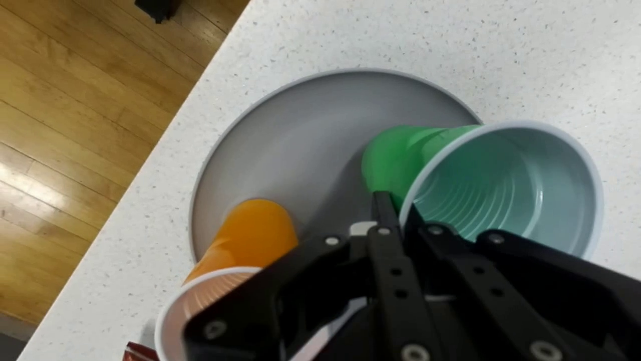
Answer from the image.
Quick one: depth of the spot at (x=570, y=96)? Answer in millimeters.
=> Roughly 301 mm
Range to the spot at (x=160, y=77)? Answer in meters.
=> Roughly 1.050 m
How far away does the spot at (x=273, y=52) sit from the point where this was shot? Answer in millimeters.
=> Roughly 258 mm
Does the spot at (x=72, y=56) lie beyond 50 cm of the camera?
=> Yep
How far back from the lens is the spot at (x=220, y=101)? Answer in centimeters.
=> Roughly 26.6 cm
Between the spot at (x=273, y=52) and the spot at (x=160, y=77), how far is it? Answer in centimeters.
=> Roughly 92.3 cm
